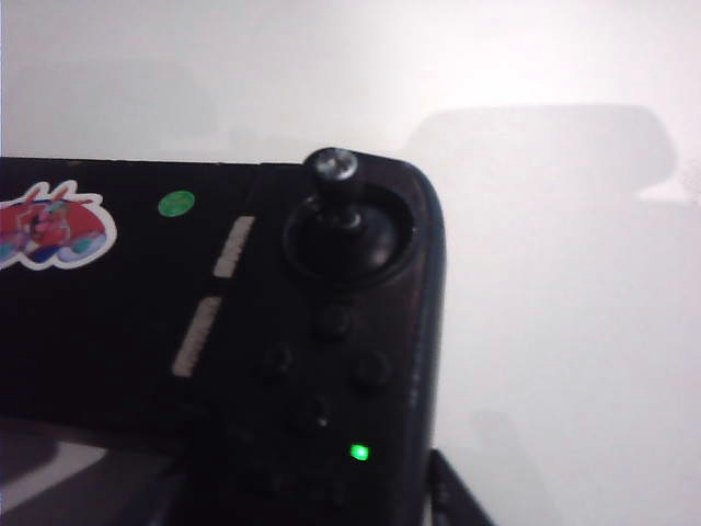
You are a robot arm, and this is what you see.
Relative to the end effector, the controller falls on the left.
